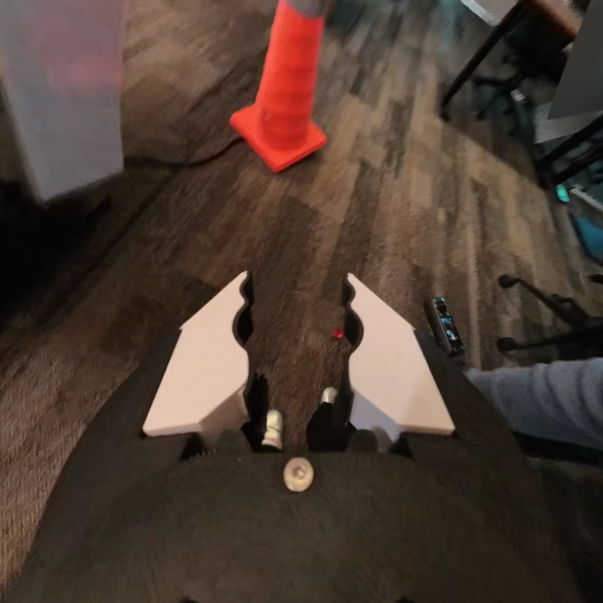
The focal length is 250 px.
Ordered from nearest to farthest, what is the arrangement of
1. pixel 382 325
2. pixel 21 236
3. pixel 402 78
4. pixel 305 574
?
pixel 305 574 → pixel 382 325 → pixel 21 236 → pixel 402 78

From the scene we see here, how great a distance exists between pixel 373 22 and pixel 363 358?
3.114 meters

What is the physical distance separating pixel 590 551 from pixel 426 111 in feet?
7.975

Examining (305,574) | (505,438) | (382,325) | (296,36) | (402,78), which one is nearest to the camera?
(305,574)

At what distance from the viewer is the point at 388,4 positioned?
2.406 meters

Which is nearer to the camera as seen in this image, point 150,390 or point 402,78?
point 150,390

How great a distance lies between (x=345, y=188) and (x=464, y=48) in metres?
3.225

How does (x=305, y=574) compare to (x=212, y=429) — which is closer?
(x=305, y=574)

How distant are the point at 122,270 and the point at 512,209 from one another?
88.60 inches

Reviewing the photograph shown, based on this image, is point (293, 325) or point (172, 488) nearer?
point (172, 488)

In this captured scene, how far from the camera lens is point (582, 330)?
41.67 inches

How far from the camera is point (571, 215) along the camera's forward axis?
2.075m

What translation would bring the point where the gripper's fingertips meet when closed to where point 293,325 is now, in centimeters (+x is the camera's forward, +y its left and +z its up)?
(65.9, 2.5, -9.1)

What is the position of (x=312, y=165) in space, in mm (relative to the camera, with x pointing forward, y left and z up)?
(1138, -49, 611)

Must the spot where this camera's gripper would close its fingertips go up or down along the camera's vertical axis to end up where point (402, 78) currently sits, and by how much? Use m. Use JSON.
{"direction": "up", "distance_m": 1.649}

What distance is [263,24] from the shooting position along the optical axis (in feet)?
4.693

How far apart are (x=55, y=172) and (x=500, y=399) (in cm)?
79.5

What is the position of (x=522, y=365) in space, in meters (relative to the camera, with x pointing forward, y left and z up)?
(1.152, -1.008, -0.290)

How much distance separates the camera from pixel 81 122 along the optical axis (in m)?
0.447

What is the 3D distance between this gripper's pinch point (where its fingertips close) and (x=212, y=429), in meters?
0.103

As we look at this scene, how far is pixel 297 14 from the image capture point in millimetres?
683

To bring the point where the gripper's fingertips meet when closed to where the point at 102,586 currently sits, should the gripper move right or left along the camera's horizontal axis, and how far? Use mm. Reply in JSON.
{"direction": "left", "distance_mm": 30}

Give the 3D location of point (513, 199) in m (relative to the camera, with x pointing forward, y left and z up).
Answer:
(1.787, -1.496, 0.720)

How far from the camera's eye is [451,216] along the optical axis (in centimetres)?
140.2

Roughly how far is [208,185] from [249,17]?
4.205 feet

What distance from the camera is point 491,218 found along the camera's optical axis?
1.571 m

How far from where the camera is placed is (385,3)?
238.2cm
